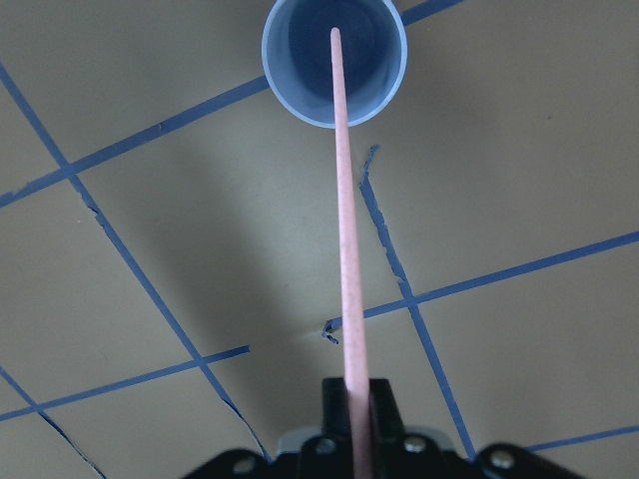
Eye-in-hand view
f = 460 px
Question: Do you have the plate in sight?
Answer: no

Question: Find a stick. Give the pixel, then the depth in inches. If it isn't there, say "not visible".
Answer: x=344, y=230, 7.7 inches

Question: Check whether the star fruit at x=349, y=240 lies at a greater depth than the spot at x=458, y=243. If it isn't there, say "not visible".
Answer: not visible

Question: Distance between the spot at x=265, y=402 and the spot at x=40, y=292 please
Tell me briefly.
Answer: The spot at x=40, y=292 lies at a distance from the spot at x=265, y=402 of about 10.5 inches.

